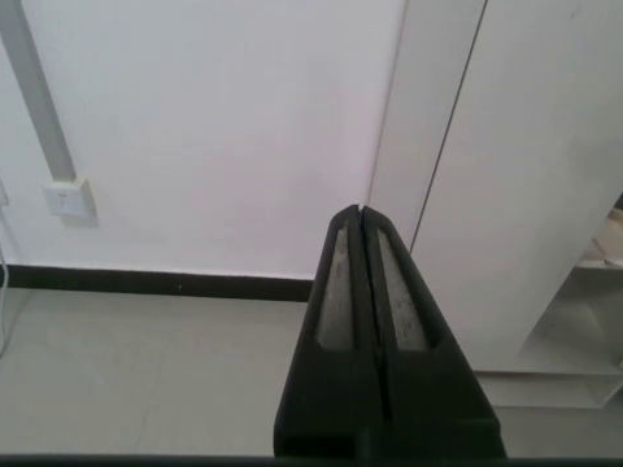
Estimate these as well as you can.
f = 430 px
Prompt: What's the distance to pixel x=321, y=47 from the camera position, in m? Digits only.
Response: 0.671

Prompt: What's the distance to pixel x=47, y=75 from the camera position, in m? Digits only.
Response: 0.688

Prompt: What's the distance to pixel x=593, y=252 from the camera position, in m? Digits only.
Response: 0.710

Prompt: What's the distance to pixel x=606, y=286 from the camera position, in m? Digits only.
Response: 0.841

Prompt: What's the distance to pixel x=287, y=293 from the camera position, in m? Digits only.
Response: 0.983

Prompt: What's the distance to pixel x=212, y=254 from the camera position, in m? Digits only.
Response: 0.921

